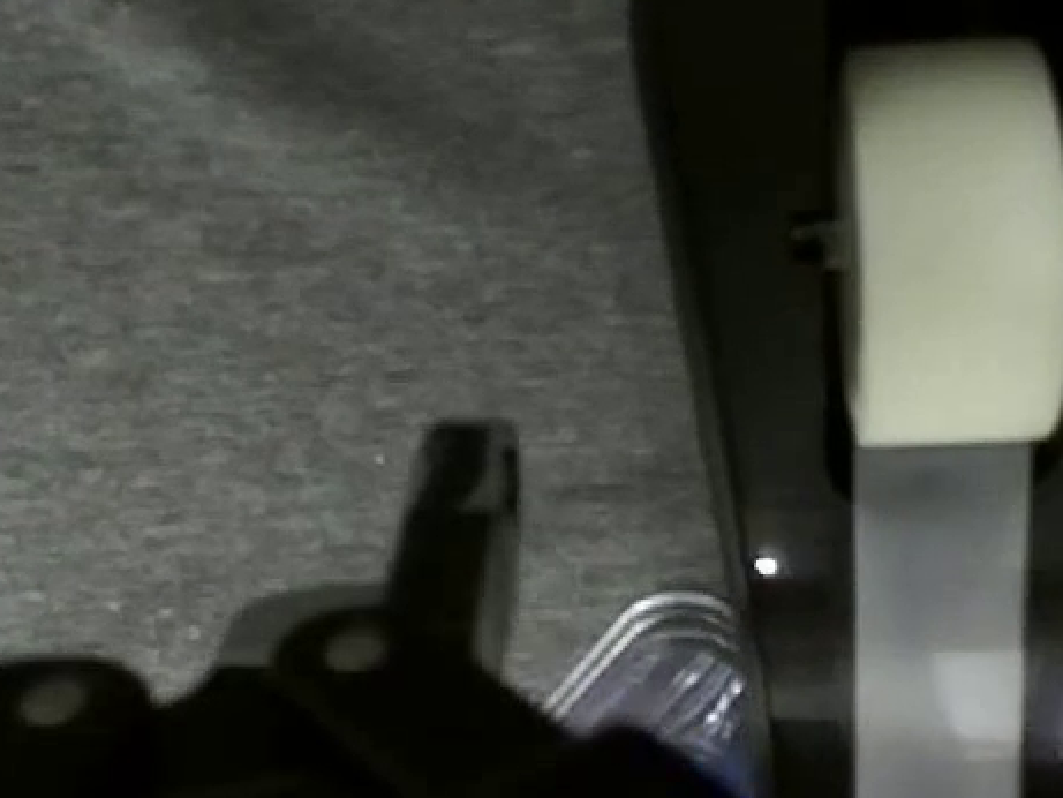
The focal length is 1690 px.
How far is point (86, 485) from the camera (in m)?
0.250
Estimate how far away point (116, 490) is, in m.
0.251
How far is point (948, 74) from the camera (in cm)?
16.0
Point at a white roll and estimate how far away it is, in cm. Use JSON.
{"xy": [958, 201], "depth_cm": 15.9}
